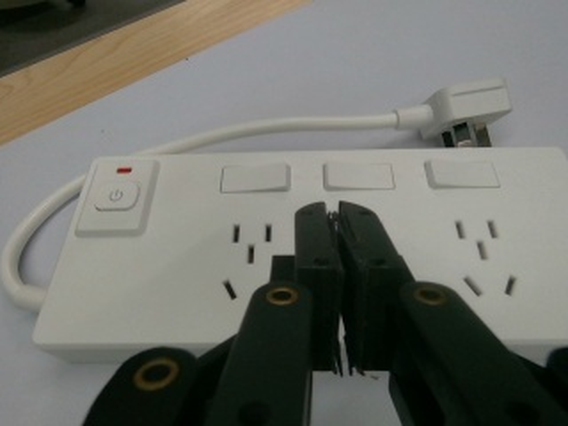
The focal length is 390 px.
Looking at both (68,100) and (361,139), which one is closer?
(361,139)

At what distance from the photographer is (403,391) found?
72 mm

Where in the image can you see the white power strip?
[309,197]

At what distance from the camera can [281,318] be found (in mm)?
66

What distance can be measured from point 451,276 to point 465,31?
194mm

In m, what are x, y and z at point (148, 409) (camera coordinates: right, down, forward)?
(-0.019, 0.027, 0.053)

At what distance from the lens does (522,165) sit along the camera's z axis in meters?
0.164

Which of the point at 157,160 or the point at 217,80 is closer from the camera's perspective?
the point at 157,160

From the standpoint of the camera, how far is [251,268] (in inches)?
5.74

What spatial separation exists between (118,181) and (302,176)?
80mm

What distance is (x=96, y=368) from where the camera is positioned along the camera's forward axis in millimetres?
155

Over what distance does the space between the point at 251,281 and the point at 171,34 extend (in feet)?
0.794

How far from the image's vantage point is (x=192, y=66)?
0.813 feet

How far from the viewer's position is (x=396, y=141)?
208 mm

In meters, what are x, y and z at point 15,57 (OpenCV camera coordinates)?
(-0.915, -0.529, 1.320)

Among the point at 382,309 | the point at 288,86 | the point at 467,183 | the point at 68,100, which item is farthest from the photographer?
the point at 68,100

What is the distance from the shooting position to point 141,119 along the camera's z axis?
22.4 centimetres

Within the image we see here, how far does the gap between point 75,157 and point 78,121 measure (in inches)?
1.07
